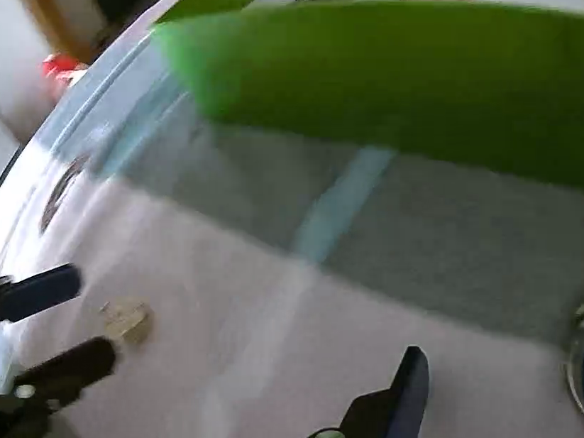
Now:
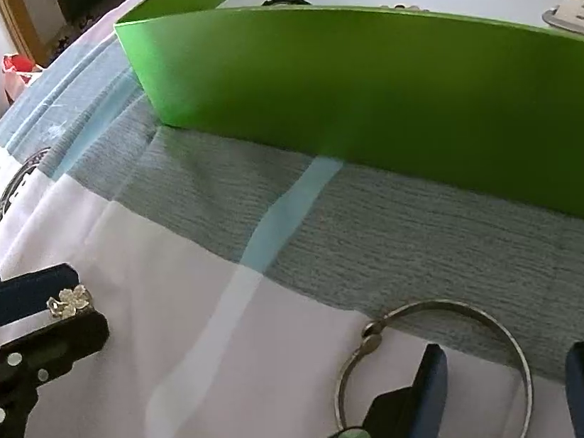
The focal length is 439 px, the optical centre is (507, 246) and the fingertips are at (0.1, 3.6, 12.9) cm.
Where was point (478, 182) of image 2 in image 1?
[529, 169]
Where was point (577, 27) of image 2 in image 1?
out of view
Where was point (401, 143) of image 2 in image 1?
[450, 132]
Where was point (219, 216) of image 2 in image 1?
[269, 211]
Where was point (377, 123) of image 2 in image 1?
[423, 114]
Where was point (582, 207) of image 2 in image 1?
out of view
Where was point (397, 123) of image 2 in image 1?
[444, 114]
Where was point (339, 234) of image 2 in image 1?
[391, 225]
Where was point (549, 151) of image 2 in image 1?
out of view
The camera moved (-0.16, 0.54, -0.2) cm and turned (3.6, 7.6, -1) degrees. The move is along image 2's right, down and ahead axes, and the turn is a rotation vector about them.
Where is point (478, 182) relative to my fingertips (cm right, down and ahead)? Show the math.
Same point in image 1: (529, 169)
Lens distortion: small
Corrected for the turn = (529, 169) rotated by (-3.6, -7.6, 1) degrees = (472, 197)
Disparity in y = 197 - 182 = 15 px
Pixels from centre = 197 - 246 = -49 px
Depth = (focal length * move down - pixels from centre * move ahead) / disparity = (439 * 0.54 - (-49) * (-0.2)) / 15 = (237.06 - 9.8) / 15 = 227.26 / 15 = 15.2 cm
Right of the camera = (x - centre x) * depth / focal length = (478 - 507) * 15.2 / 439 = -1.0 cm
Down from the camera = (y - centre y) * depth / focal length = (182 - 246) * 15.2 / 439 = -2.2 cm
Offset = (right, down, depth) - fingertips = (-1.0, -2.2, 15.2) - (0.1, 3.6, 12.9) = (-1.1, -5.8, 2.3) cm
Is that point where the fingertips would close? no
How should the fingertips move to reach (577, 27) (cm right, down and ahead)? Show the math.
Same point in image 1: out of view, so can't triangulate
Depth: about 13.9 cm
Right of the camera: about 2.5 cm
Down from the camera: about -7.7 cm
Offset = (right, down, depth) - fingertips = (2.5, -7.7, 13.9) - (0.1, 3.6, 12.9) = (2.4, -11.3, 1.0) cm
Is that point where the fingertips would close? no
